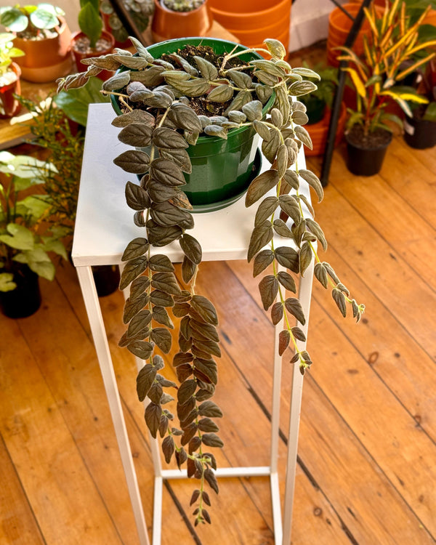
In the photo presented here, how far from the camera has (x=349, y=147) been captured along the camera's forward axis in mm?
2271

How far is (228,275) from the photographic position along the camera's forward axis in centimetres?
206

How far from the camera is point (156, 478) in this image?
65.0 inches

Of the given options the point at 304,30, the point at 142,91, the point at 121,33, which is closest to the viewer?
the point at 142,91

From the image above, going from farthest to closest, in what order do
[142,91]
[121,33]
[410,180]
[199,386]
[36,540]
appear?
[410,180] → [121,33] → [36,540] → [199,386] → [142,91]

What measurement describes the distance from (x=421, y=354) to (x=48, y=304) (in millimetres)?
1097

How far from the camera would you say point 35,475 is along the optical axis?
1686 millimetres

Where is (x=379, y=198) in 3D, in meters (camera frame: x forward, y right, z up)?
(2.25, 0.55, 0.25)

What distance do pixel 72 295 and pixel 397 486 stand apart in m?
1.06

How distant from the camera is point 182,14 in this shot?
1.82 meters

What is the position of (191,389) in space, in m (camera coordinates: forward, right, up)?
(0.99, -0.04, -0.17)

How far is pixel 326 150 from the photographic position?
221cm

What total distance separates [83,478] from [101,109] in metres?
0.99

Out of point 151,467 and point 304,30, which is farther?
point 304,30

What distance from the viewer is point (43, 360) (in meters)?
1.89

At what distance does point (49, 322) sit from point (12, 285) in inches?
10.1

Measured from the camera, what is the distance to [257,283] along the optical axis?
202 centimetres

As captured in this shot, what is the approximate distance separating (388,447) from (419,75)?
1.29 meters

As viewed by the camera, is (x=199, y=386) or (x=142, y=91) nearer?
(x=142, y=91)

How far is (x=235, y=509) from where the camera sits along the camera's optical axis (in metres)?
1.63

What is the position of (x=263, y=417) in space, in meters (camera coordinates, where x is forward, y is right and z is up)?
(1.77, 0.12, -0.38)

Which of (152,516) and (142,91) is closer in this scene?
(142,91)

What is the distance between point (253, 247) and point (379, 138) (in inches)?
61.2
